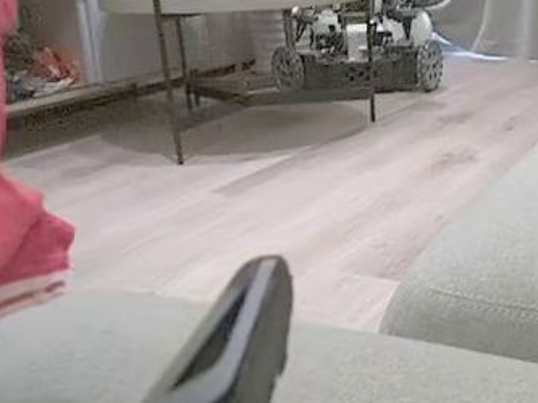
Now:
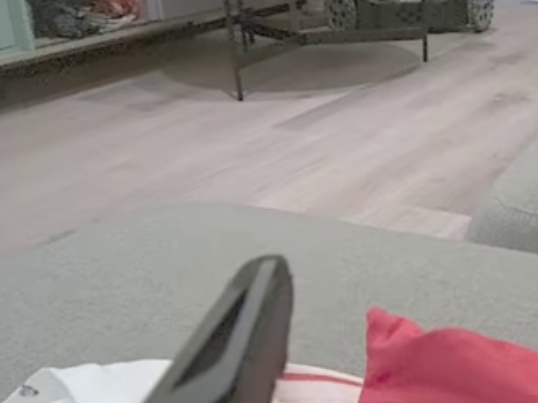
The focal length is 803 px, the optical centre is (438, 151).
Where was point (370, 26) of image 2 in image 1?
[318, 86]
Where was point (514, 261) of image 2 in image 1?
[420, 357]
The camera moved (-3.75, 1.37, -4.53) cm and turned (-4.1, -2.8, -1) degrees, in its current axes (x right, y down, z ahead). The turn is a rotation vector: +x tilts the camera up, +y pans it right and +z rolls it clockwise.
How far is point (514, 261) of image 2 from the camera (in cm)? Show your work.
Same point in image 1: (420, 357)
Lens distortion: small
Without the rotation = (420, 357) rotated by (4.1, 2.8, 1) degrees = (456, 297)
Parallax in x = 456 - 514 = -58 px
Pixels from centre = 456 - 438 = 18 px
Depth = (focal length · move right - pixels from centre · move ahead) / parallax = (803 · (-3.75) - 18 · (-4.53)) / (-58) = (-3011.25 - (-81.54)) / (-58) = -2929.71 / (-58) = 50.5 cm
